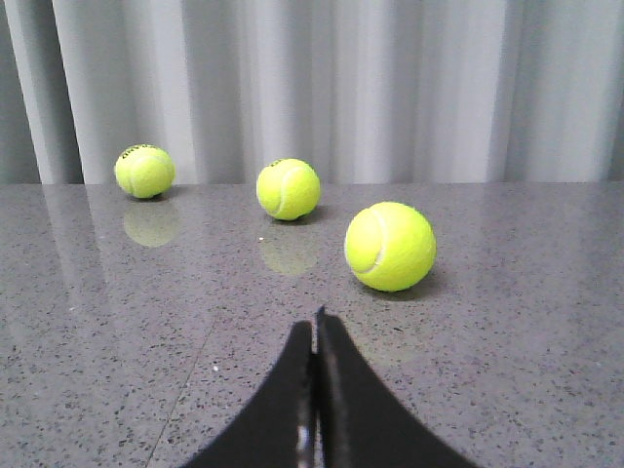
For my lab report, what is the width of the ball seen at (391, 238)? About 6.5 centimeters, judging by the image.
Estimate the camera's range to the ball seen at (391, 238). It's about 33.3 centimeters away.
